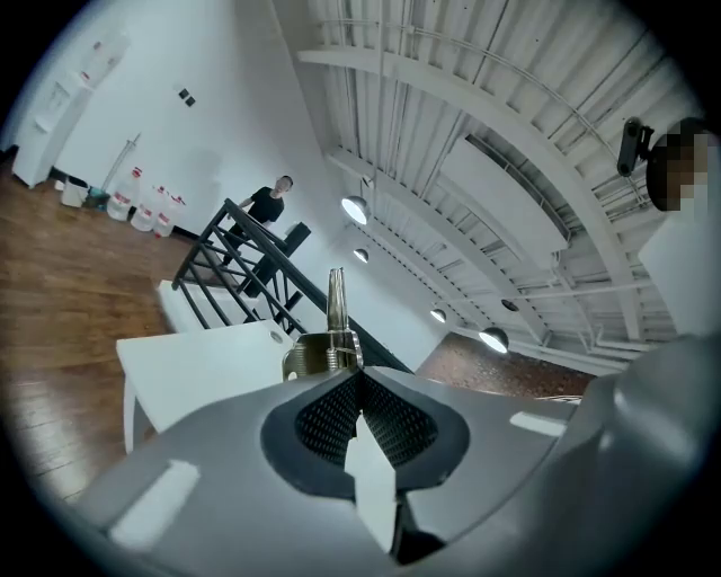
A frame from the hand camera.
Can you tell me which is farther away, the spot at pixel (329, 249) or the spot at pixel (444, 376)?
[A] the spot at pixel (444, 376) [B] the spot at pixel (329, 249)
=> [B]
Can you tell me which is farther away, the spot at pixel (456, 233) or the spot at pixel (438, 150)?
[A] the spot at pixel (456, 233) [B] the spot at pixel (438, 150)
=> [A]
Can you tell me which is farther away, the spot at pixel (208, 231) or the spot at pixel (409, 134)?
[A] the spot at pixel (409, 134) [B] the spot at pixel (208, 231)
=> [A]
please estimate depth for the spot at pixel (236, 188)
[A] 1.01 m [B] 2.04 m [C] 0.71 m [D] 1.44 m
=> [B]
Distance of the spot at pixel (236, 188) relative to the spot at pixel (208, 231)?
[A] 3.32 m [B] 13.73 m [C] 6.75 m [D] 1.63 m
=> [D]
